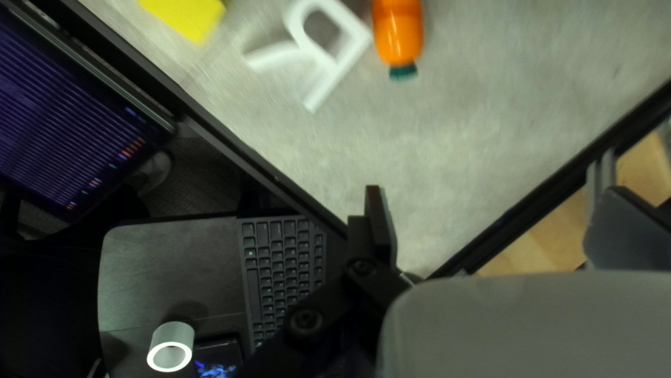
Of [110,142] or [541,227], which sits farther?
[541,227]

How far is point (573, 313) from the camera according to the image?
0.073 meters

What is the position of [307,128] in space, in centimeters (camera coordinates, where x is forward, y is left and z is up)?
(29.9, 2.2, 4.9)

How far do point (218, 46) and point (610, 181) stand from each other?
1.157 feet

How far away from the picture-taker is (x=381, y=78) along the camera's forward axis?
0.963 ft

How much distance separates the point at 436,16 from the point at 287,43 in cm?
12.4

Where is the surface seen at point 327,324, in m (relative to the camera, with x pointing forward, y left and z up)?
(0.095, 0.002, -0.035)

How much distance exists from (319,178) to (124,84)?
0.518 feet

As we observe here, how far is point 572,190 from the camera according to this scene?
1.243ft

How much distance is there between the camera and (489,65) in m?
0.309

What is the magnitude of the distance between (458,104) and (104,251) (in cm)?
48.8

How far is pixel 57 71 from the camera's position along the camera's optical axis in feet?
0.764

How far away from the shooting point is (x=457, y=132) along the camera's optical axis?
332mm

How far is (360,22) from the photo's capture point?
0.766ft

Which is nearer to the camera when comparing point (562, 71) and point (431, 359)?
point (431, 359)

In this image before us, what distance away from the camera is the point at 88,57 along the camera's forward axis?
0.228 meters

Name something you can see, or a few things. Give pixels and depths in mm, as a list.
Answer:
- carrot (398, 31): 249 mm
- keyboard (283, 266): 562 mm
